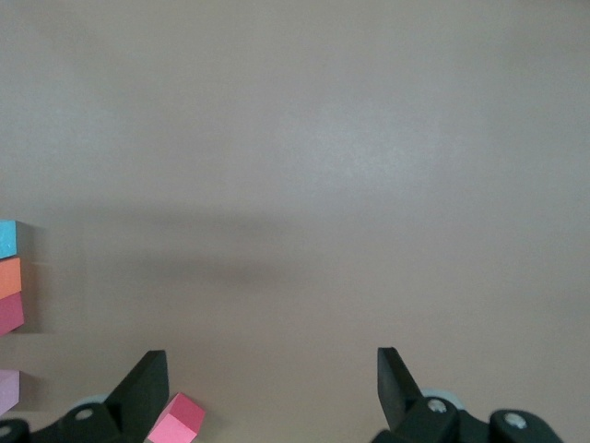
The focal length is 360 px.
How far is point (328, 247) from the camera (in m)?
0.607
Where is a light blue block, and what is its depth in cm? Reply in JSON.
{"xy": [6, 225], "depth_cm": 58.6}
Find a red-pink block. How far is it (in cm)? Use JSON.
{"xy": [179, 422], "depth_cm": 58.4}
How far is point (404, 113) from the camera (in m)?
0.581
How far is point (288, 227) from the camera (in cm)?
60.3
